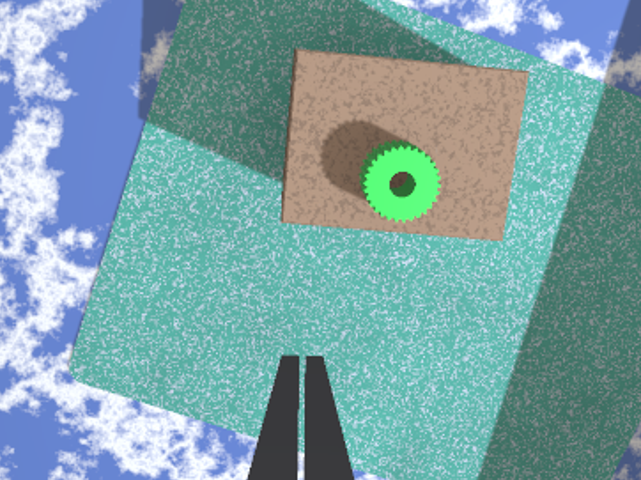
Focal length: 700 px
Input: what is distance of the gear at pixel (406, 193) to the camera
Measure in cm.
Output: 26.1
Input: Camera distance of the box at pixel (411, 112) (cm)?
Output: 26.8
Input: How long would a straight line from the point at (478, 333) to the box at pixel (411, 112) be (cm)?
Output: 16.3
Input: How far off is the point at (478, 333) from whoever took this picture (cm)?
Output: 38.6
